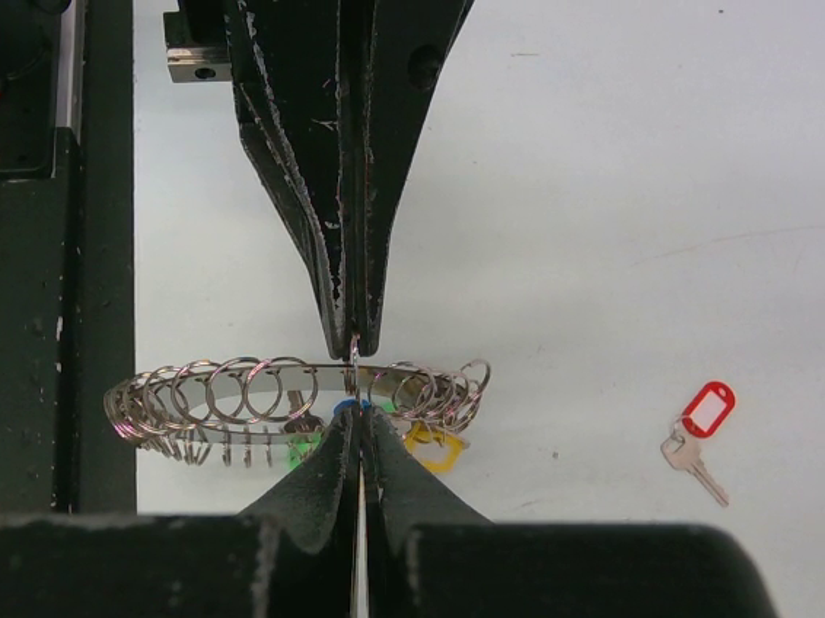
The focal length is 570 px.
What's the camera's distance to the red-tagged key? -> Relative to the camera, the red-tagged key sits at a depth of 37.4 cm.
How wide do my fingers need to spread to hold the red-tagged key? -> Width-wise, the red-tagged key comes in at 2.3 cm.
